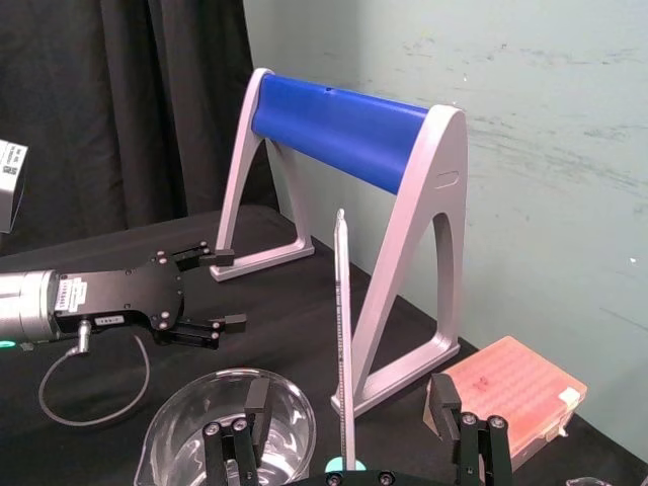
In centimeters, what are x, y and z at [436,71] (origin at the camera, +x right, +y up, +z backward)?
(19.5, 32.0, -71.2)

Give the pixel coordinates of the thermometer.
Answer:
(344, 334)

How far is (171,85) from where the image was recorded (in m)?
0.815

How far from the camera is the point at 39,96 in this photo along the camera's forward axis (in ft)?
3.102

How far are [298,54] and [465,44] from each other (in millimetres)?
512

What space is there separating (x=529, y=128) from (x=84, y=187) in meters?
1.020

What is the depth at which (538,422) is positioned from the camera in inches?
12.39

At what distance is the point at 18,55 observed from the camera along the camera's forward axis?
902 millimetres

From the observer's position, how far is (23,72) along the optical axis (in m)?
0.917

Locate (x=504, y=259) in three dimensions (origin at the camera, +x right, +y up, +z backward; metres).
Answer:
(0.311, -0.018, -0.700)

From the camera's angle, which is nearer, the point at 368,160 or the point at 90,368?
the point at 368,160

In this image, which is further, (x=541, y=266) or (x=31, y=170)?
(x=31, y=170)

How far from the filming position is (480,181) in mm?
698

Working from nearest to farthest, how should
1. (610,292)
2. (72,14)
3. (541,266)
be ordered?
(610,292) → (541,266) → (72,14)

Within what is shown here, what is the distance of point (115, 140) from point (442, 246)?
0.904 meters

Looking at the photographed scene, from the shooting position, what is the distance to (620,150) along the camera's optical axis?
0.517 meters

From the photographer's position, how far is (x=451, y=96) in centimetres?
70.1

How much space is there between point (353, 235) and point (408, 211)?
0.753 meters
